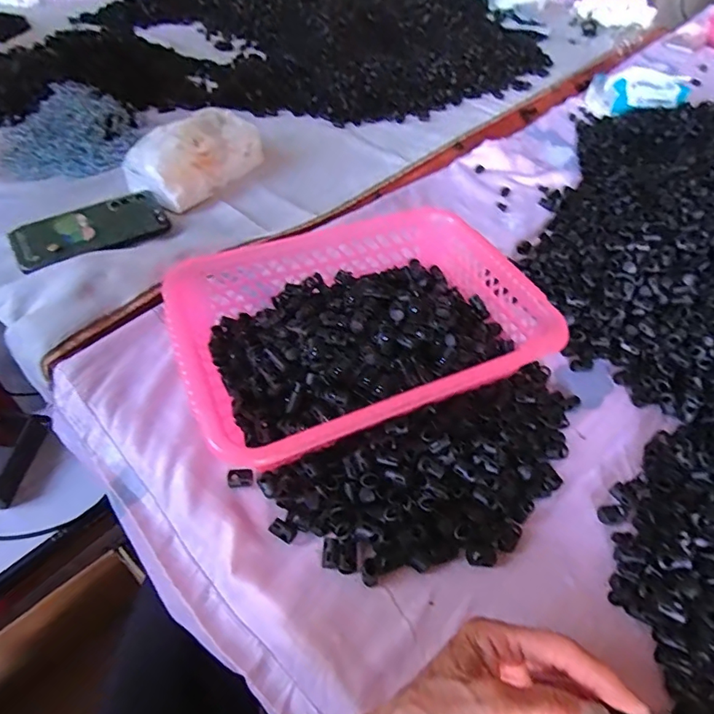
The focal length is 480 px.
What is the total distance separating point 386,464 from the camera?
1.186ft

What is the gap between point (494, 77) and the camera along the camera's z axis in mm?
944

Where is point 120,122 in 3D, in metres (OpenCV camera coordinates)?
(-0.340, -0.338, 0.691)

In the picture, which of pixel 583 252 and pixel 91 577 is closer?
pixel 583 252

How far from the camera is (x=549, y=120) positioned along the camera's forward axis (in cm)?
84.2

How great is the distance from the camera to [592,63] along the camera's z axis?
3.629 ft

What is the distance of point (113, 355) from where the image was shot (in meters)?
0.444

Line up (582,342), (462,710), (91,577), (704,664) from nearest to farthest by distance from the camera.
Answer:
(462,710) → (704,664) → (582,342) → (91,577)

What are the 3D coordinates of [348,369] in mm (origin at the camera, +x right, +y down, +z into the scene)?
(-7, 10, 386)

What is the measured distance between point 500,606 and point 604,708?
92 millimetres

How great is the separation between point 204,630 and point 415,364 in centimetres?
24.3

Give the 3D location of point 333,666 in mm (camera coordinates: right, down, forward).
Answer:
(-15, 191, 296)

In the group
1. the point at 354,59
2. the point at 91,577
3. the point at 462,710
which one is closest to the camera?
the point at 462,710

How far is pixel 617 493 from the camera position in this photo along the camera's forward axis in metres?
0.385

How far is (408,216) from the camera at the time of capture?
0.500 m

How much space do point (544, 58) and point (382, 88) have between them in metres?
0.482

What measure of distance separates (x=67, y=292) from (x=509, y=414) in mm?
427

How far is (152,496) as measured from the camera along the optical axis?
376mm

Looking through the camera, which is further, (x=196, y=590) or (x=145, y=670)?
(x=145, y=670)

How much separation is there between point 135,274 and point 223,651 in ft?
1.155

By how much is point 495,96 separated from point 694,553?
0.851 meters

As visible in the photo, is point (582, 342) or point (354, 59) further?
point (354, 59)

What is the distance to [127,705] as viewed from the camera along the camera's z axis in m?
0.374
